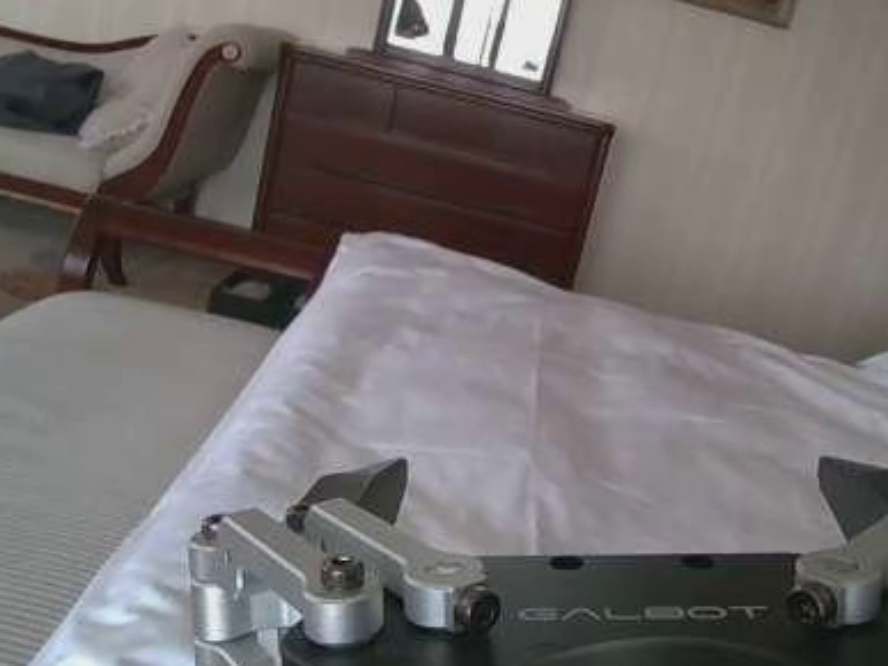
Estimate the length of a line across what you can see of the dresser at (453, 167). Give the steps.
Physical size ≈ 114.3 cm
Edges: (268, 136), (596, 192)
Size in pixels = sqrt((596 - 268)^2 + (192 - 136)^2) = 333 px
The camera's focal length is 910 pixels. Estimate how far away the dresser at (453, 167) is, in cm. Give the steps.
Distance = focal length * physical size / size in pixels = 910 * 114.3 / 333 = 312.4 cm
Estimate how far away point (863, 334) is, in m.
3.88
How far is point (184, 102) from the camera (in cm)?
277.6
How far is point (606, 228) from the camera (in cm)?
371.1
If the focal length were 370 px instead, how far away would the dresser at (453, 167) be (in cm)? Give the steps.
Distance = focal length * physical size / size in pixels = 370 * 114.3 / 333 = 127.0 cm
